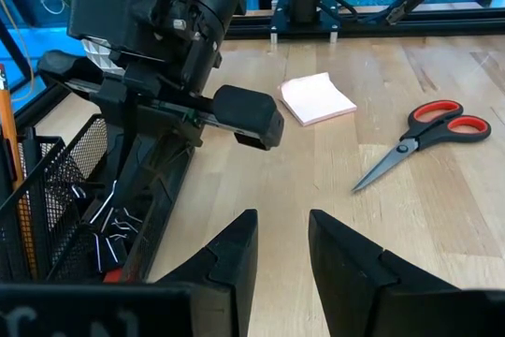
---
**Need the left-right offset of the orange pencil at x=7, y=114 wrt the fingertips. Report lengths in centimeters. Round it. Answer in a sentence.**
It comes to 18 cm left.

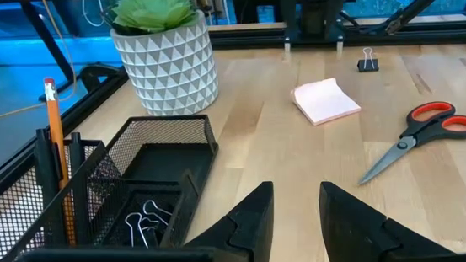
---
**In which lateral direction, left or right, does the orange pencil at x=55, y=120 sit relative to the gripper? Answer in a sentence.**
For the orange pencil at x=55, y=120, it's left.

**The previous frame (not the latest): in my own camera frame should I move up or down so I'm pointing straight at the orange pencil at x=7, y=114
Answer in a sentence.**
It has to go up to point at the orange pencil at x=7, y=114.

